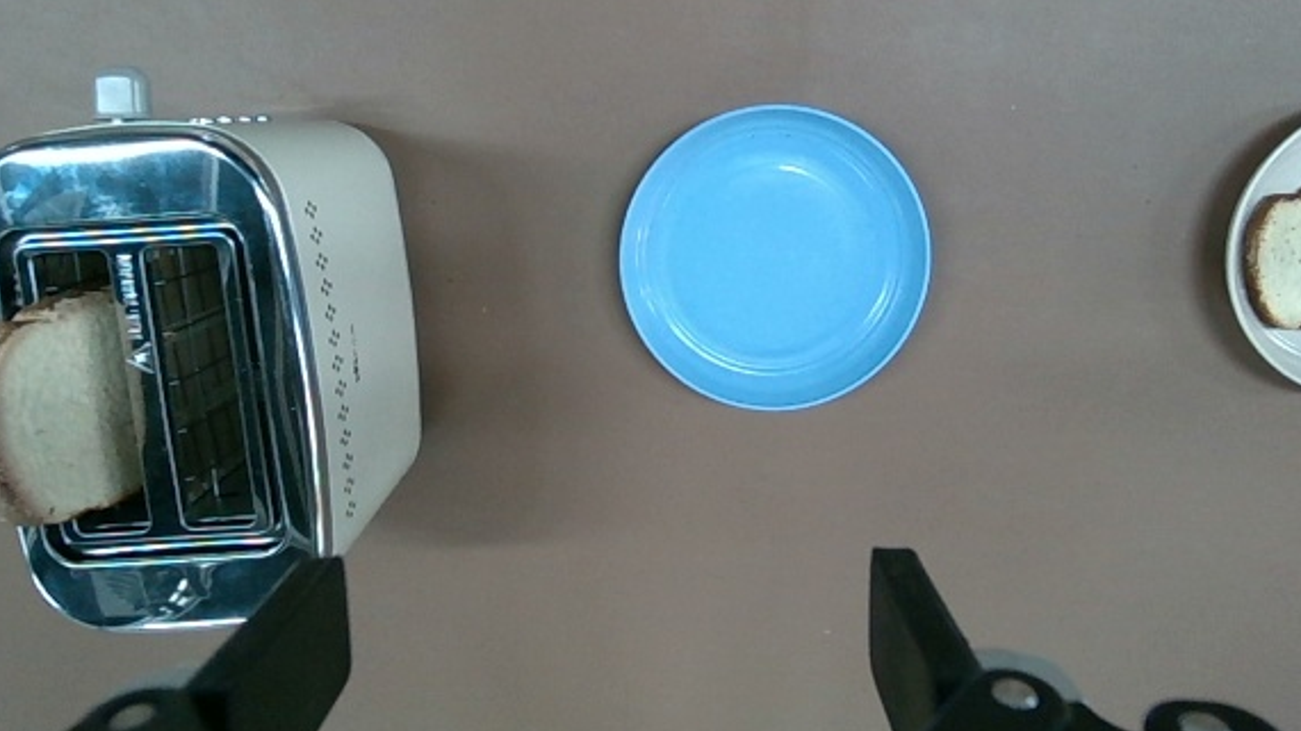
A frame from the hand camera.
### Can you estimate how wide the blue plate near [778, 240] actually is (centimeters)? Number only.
19.8

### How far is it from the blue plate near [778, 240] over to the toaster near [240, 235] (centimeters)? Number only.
32.1

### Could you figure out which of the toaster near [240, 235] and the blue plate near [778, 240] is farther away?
blue plate

